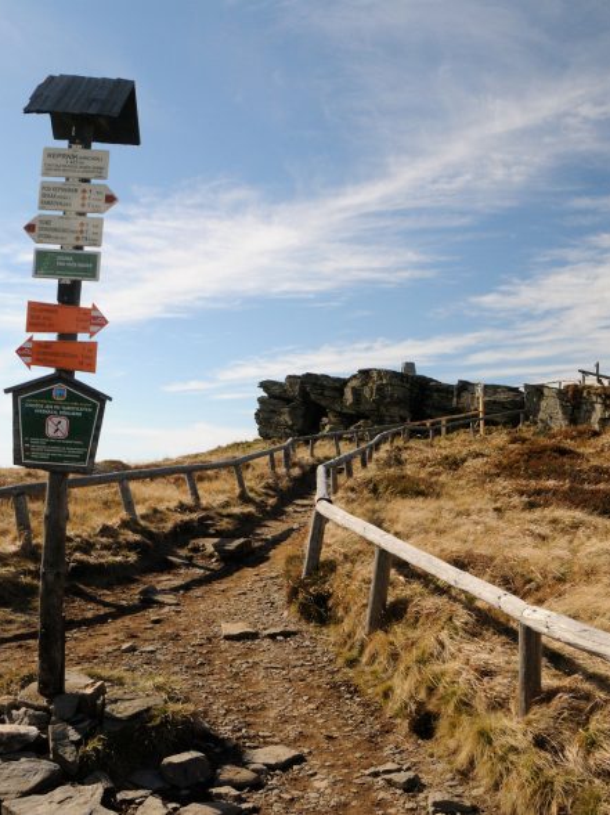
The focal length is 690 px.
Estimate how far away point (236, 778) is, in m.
5.699
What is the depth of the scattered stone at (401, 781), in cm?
568.8
